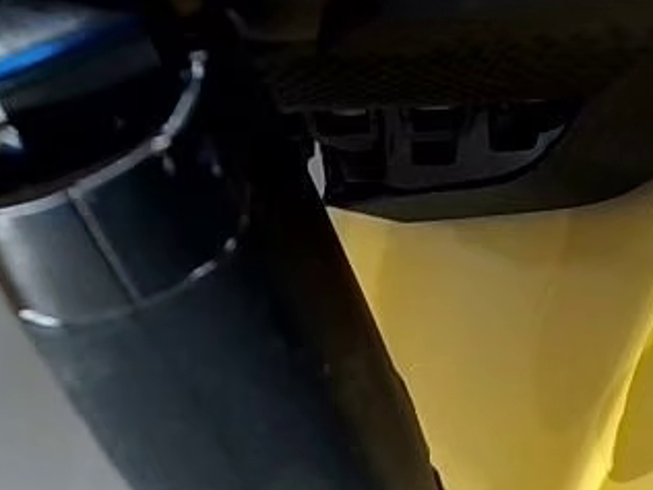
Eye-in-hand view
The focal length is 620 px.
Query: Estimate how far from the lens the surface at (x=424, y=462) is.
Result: Along the camera's viewing axis, the surface at (x=424, y=462) is 3.0 inches out.
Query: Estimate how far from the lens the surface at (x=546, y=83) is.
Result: Along the camera's viewing axis, the surface at (x=546, y=83) is 2.7 inches out.
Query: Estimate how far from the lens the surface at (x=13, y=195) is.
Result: Along the camera's viewing axis, the surface at (x=13, y=195) is 2.2 inches out.
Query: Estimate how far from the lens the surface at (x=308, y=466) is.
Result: Along the camera's viewing axis, the surface at (x=308, y=466) is 2.4 inches out.
